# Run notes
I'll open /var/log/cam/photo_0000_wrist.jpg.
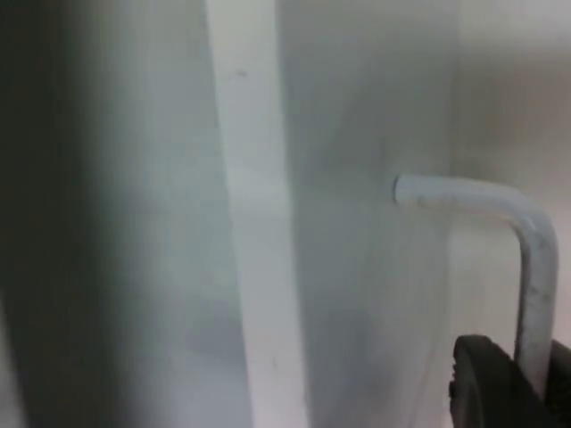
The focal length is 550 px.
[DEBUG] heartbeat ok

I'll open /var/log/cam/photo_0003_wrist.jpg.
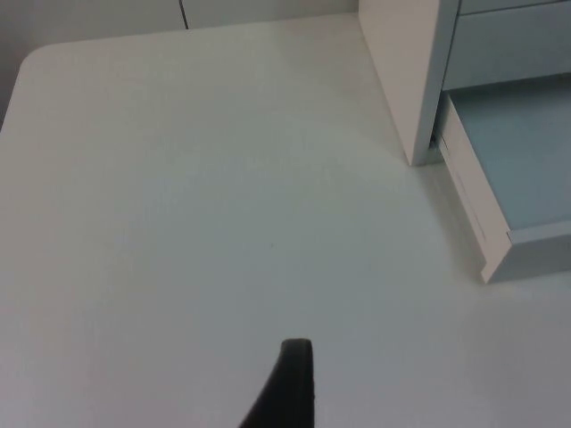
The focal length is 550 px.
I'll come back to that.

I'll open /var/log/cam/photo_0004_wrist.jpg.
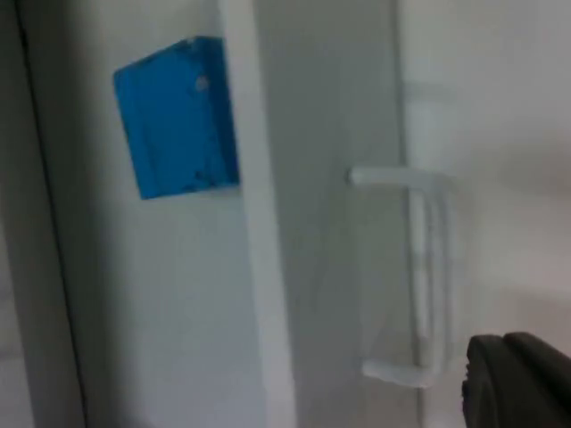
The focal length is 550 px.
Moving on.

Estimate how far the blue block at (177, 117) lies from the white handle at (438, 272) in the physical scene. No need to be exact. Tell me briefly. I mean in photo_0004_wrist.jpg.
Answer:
11 cm or so.
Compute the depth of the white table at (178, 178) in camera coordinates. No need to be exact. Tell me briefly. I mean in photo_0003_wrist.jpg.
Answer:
About 57 cm.
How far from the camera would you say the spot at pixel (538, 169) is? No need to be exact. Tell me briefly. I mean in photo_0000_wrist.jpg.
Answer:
About 14 cm.
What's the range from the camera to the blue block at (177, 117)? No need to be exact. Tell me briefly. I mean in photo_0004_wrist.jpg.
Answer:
I'd estimate 20 cm.
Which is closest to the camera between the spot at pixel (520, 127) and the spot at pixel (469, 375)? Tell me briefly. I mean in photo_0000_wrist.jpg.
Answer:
The spot at pixel (469, 375) is nearer the lens.
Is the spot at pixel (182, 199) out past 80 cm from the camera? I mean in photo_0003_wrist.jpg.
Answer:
No.
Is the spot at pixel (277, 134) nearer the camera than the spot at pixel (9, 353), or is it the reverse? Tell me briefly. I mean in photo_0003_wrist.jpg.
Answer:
The spot at pixel (9, 353), it seems.
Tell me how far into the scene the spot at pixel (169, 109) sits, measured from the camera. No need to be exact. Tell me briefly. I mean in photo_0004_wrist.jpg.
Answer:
The depth is 20 cm.
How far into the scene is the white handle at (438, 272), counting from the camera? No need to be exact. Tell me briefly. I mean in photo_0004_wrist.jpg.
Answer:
Roughly 20 cm.
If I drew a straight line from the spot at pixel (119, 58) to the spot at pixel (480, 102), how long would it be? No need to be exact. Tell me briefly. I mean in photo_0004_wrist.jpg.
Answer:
Just about 18 cm.
